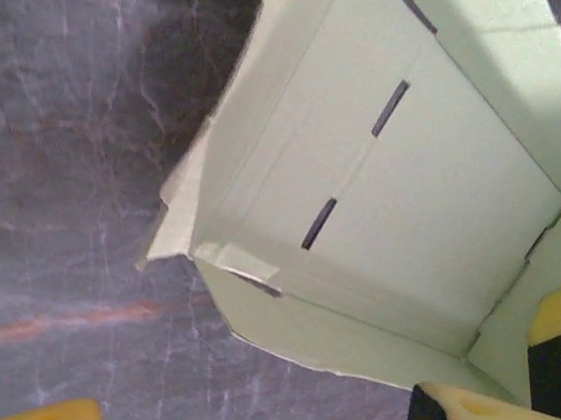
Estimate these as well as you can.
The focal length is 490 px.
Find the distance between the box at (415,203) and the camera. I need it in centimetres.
About 19.4 centimetres.
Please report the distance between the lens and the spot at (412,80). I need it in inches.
Estimated at 6.6 inches.
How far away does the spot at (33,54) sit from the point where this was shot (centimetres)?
That's 10.4 centimetres.
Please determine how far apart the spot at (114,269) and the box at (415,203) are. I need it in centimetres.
11.8 centimetres
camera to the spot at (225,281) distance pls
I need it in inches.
I'd say 5.7 inches.
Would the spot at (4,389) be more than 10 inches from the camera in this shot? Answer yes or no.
no
